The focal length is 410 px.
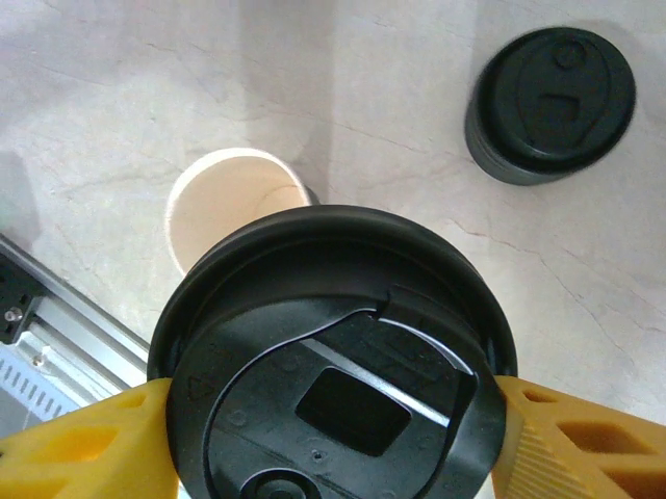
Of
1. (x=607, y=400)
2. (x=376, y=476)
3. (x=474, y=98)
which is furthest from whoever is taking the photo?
(x=607, y=400)

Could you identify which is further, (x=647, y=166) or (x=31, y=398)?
(x=31, y=398)

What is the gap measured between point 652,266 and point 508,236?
3.89 inches

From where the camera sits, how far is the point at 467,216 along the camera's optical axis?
30.7 centimetres

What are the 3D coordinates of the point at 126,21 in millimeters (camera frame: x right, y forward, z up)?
(-175, 352, 200)

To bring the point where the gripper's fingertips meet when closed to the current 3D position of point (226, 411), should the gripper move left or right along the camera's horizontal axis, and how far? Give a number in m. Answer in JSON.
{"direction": "left", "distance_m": 0.021}

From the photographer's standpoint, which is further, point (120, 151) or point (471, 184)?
point (120, 151)

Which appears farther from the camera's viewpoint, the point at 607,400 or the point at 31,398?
the point at 31,398

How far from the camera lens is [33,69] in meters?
0.374

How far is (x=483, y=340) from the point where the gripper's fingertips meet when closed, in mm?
39

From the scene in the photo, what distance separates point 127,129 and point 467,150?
28.9 centimetres

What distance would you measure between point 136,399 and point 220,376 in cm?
2.0

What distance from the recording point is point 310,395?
0.259 feet

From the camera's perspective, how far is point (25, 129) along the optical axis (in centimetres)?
38.1

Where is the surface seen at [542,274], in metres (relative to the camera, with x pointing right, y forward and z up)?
(0.158, 0.300, -0.018)

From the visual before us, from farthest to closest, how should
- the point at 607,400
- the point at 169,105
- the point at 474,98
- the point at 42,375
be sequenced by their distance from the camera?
the point at 42,375
the point at 169,105
the point at 607,400
the point at 474,98

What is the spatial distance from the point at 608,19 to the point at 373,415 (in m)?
0.332

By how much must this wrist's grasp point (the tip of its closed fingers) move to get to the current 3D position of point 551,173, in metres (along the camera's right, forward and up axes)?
(0.131, 0.148, 0.081)

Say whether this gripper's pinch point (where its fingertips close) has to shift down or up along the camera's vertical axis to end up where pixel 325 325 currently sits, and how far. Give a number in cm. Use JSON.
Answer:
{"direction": "up", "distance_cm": 2.1}

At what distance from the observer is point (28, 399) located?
40.4cm

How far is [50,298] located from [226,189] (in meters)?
0.250

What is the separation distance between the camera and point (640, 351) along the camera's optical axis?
29.0 cm

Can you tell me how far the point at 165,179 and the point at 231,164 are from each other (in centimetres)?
13.9

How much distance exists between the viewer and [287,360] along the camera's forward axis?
0.251 feet

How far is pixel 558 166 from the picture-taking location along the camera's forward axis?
0.776ft

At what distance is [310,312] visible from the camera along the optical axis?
74mm

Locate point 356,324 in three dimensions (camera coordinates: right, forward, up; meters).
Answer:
(0.005, 0.074, -0.013)
